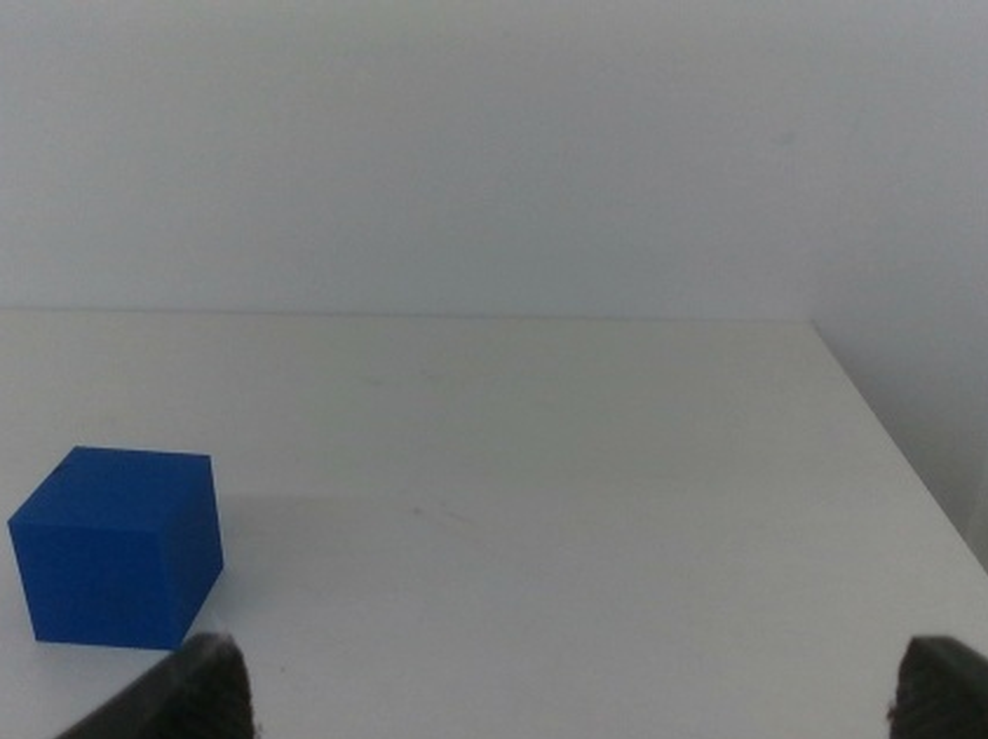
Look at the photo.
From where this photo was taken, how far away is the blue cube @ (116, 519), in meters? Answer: 0.354 m from the camera.
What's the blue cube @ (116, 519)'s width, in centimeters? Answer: The blue cube @ (116, 519): about 7.6 cm.
